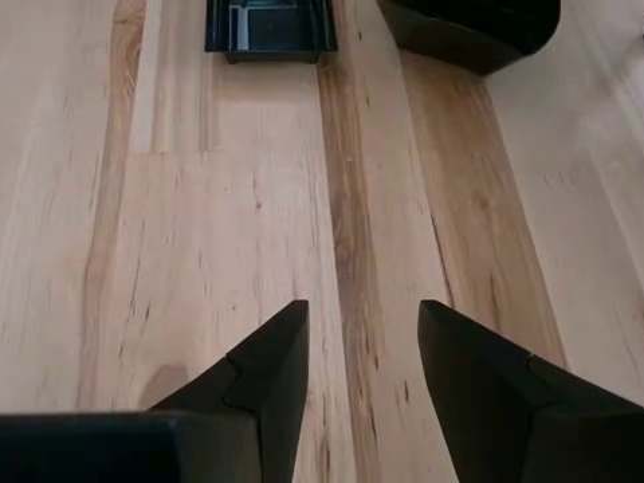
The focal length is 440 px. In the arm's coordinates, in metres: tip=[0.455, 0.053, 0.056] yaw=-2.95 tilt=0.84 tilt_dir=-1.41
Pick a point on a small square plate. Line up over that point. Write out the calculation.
Small square plate: at (270, 28)
Going straight down, the gripper lands at: (352, 365)
Error right in the picture ≈ -0.040 m
Error up in the picture ≈ 0.164 m
Picture right, in the arm's axes = (cos(yaw), sin(yaw)) = (cos(-2.95), sin(-2.95)) = (-0.982, -0.190)
Picture up, in the arm's axes = (-sin(yaw), cos(yaw)) = (0.190, -0.982)
Move = error right * picture right + error up * picture up = -0.040 * (-0.982, -0.190) + 0.164 * (0.190, -0.982) = (0.070, -0.153) m
Target = tip + move = (0.455, 0.053) + (0.070, -0.153) = (0.525, -0.100) m
Length of the move = sqrt(0.070^2 + (-0.153)^2) = 0.168 m
Lined up already (within 0.02 m)? 0.168 >= 0.02, so no
